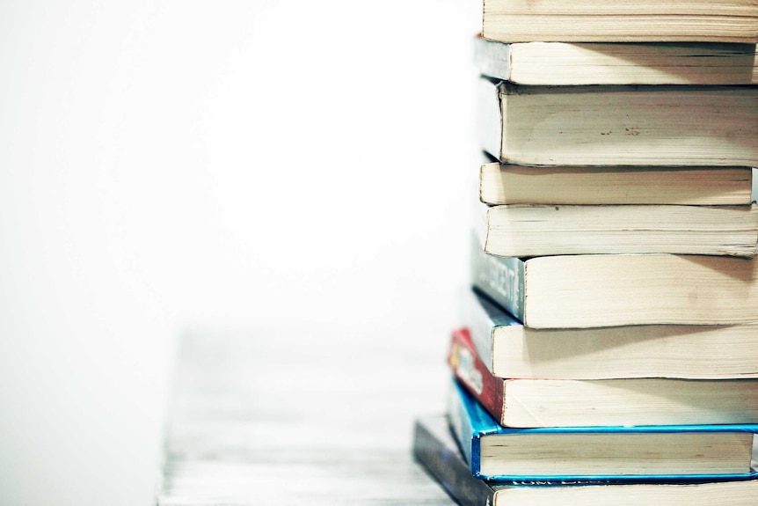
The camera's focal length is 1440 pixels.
- Give me the depth of the book spine at (463, 429). No need to be exact. Write numbers in words.
- sixty-one centimetres
- What depth would a depth sensor at the camera report for the book at (615, 184)? No need to be exact. Write numbers in words.
- fifty-six centimetres
- Checking: how far is pixel (736, 130) from my camera right now? No need to be exact. Write numbers in words.
- fifty-six centimetres
- Depth of pixel (737, 18) from the viewer? No need to be exact. Write numbers in words.
- fifty-five centimetres
